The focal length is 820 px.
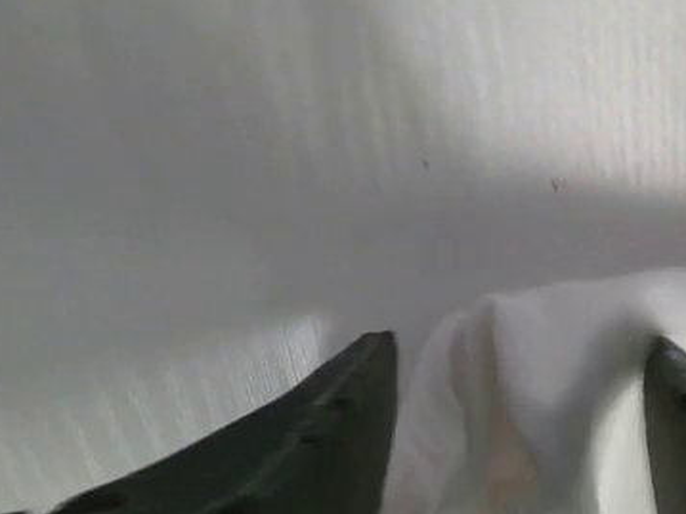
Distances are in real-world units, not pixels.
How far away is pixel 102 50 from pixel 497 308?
0.275 feet

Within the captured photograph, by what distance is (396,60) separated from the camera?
0.150 m

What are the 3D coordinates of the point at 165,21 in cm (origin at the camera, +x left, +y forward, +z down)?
(2.8, 14.1, -3.8)

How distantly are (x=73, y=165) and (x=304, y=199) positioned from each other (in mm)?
38

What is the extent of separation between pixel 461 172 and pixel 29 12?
76 mm

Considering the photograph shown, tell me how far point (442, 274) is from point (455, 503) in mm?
47

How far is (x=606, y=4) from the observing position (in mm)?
153

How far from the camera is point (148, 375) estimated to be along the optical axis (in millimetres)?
163

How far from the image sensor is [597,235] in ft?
0.563

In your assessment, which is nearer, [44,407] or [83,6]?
[83,6]

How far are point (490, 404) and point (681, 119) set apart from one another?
73mm

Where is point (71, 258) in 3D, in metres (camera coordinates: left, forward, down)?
(0.044, 0.152, 0.000)

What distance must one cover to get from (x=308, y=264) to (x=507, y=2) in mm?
62

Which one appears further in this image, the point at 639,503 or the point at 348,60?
the point at 639,503

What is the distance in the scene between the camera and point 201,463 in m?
0.093

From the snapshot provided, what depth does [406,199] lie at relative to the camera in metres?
0.160

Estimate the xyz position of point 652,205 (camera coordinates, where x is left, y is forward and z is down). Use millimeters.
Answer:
(-68, 172, -11)

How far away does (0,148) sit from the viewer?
0.472ft

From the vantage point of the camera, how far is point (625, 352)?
157 mm

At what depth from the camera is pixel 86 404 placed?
16.3 centimetres

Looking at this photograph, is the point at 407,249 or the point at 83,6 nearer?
the point at 83,6
